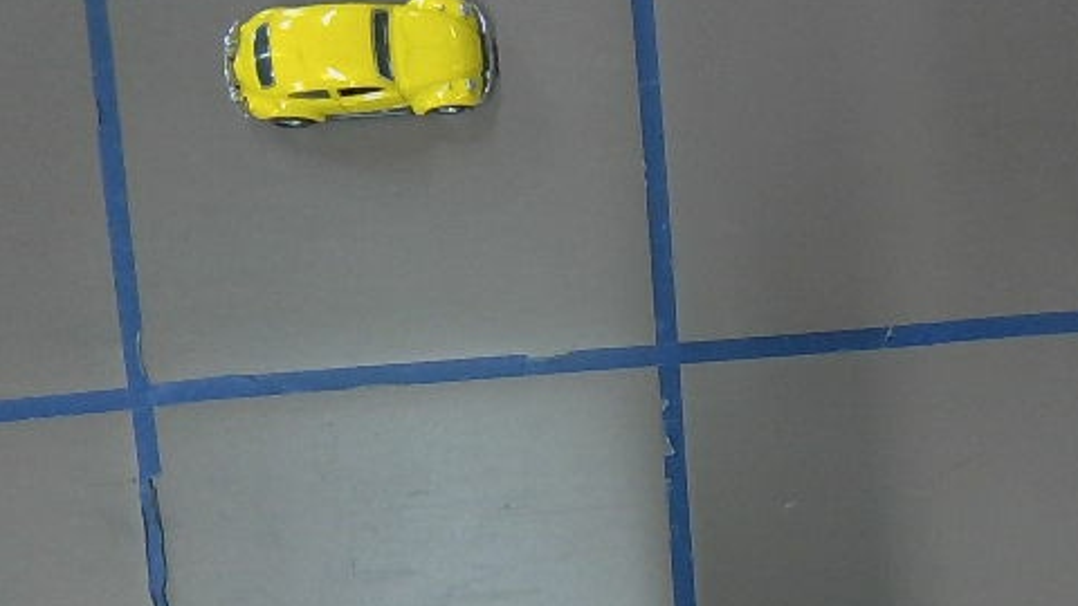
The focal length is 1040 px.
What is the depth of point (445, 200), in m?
0.465
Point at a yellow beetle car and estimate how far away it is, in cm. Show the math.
Pixel: (326, 61)
Edges: (225, 72), (495, 48)
Size in the image = √((495 − 225)² + (72 − 48)²) = 271 px
True size ≈ 11.4 cm
Depth = focal length × true size ÷ size in the image = 1040 × 11.4 ÷ 271 = 43.7 cm
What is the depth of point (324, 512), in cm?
47.4
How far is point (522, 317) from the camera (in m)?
0.469
